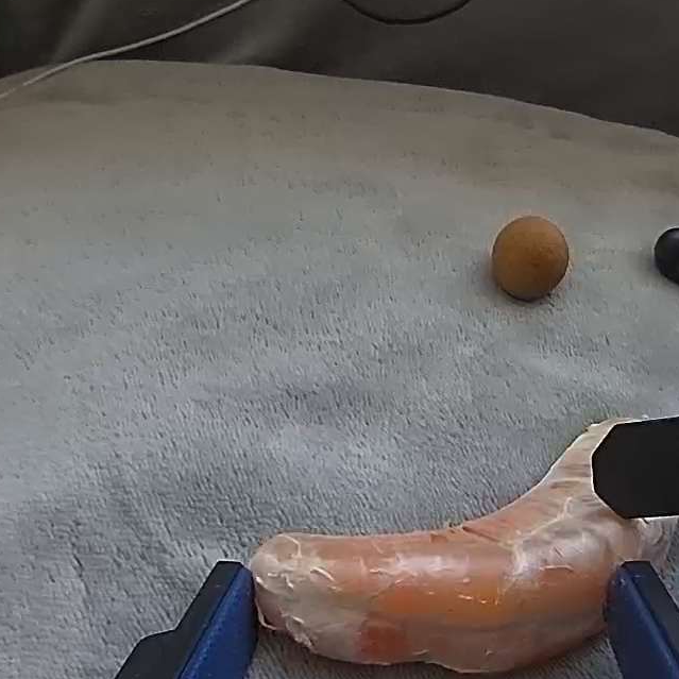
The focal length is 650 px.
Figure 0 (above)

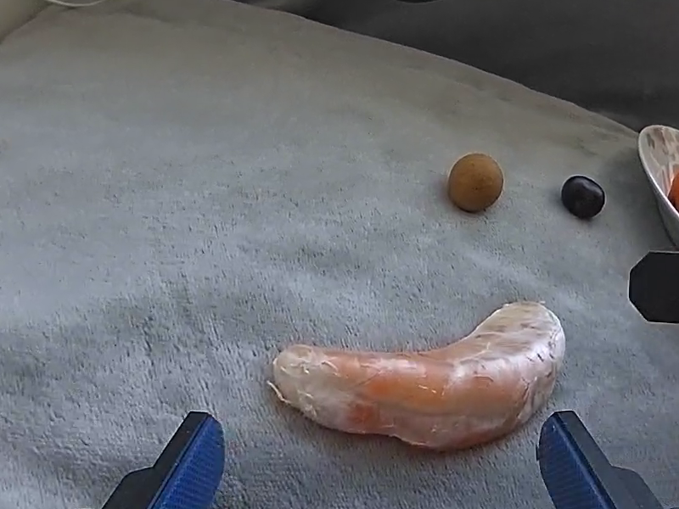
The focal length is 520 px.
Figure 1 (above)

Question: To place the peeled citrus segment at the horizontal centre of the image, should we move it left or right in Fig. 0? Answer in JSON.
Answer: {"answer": "left"}

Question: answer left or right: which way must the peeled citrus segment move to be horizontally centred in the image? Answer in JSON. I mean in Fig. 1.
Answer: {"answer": "left"}

